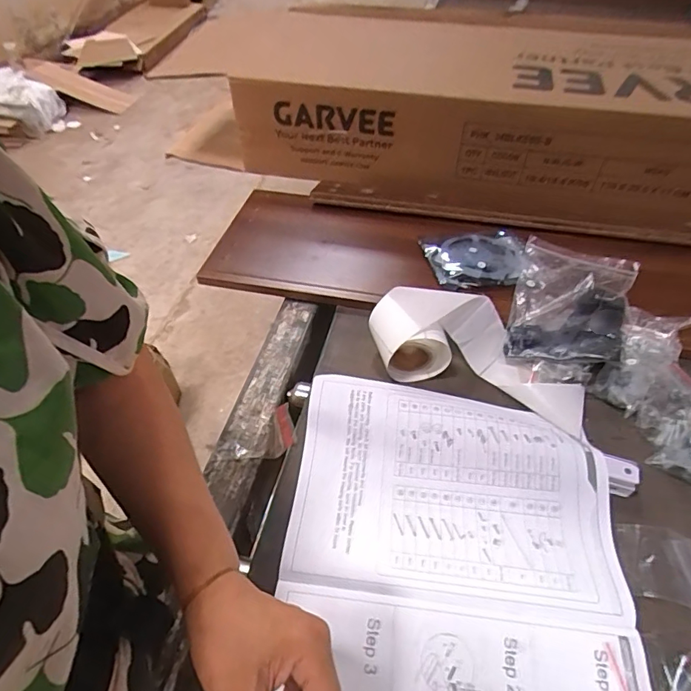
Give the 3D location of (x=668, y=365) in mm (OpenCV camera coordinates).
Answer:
(362, 22, 528)

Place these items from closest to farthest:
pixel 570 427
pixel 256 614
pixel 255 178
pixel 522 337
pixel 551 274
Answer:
1. pixel 256 614
2. pixel 570 427
3. pixel 522 337
4. pixel 551 274
5. pixel 255 178

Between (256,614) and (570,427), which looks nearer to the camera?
(256,614)

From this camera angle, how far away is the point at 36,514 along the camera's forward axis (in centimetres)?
18.2

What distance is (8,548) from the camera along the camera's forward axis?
0.169m

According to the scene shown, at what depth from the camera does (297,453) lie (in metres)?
0.476

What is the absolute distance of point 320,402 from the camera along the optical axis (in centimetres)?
49.4

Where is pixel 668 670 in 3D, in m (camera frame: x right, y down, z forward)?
(0.241, 0.243, 0.352)

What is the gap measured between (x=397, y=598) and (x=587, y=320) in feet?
1.247

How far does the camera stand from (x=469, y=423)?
1.536ft

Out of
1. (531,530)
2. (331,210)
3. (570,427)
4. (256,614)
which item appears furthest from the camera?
(331,210)

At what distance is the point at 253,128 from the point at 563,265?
533mm

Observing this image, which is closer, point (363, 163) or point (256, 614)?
point (256, 614)

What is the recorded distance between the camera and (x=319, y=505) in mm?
432

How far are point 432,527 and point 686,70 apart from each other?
91.5 centimetres

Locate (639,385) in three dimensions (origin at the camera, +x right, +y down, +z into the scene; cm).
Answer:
(32.0, 4.4, 51.3)

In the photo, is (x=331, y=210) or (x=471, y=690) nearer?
(x=471, y=690)

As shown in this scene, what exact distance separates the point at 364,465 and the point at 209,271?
35.5 cm

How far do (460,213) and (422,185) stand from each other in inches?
5.17

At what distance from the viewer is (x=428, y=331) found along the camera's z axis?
0.504m

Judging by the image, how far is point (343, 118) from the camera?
747mm

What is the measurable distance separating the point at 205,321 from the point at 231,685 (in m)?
1.818

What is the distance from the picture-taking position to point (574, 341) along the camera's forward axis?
54.0 centimetres
